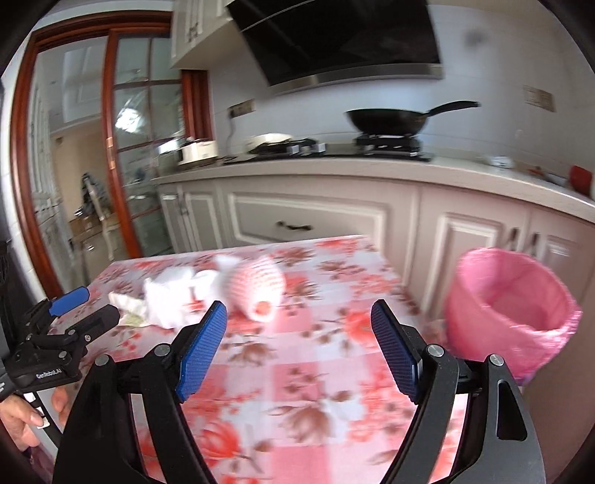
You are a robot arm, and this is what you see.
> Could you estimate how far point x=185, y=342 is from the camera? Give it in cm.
8 centimetres
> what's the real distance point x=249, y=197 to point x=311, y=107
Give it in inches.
27 inches
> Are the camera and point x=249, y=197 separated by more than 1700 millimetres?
no
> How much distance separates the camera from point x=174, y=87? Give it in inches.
51 inches
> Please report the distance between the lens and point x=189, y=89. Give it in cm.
136 centimetres
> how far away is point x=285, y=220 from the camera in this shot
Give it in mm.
744 millimetres
